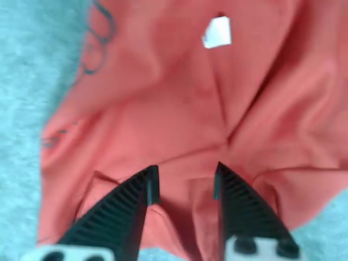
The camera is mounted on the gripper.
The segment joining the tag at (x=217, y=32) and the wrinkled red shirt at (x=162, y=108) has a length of 0.06 metres.
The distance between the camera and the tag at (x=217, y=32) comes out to 0.14 metres.
